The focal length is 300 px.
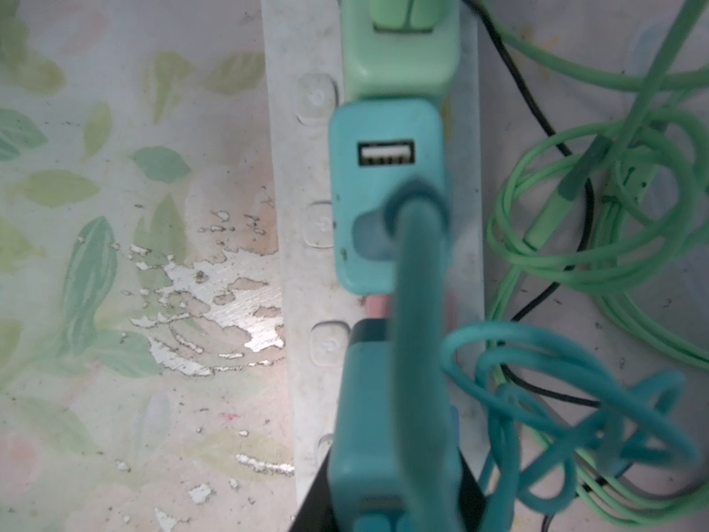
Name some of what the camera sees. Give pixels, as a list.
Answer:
- teal charger plug [371, 415]

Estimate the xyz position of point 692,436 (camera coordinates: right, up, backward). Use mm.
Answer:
(168, -79, -126)

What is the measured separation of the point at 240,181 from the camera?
151 mm

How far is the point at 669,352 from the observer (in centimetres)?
12.4

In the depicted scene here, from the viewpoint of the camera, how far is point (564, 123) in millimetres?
129

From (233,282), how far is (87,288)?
7.2 centimetres

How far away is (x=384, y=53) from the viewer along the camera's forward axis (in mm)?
69

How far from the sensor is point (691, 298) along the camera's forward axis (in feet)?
0.41

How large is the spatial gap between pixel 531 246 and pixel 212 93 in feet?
0.51

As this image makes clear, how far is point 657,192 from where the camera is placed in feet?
0.41

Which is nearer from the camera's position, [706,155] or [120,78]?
[706,155]

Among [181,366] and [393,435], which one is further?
[181,366]

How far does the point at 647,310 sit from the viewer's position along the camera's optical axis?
12.7 centimetres

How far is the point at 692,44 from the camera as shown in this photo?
12.0cm

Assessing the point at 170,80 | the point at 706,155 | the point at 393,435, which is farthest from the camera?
the point at 170,80

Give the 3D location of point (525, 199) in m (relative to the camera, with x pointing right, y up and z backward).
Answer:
(0.080, 0.029, -0.132)

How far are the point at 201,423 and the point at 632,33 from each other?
0.874ft

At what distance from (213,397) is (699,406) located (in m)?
0.24
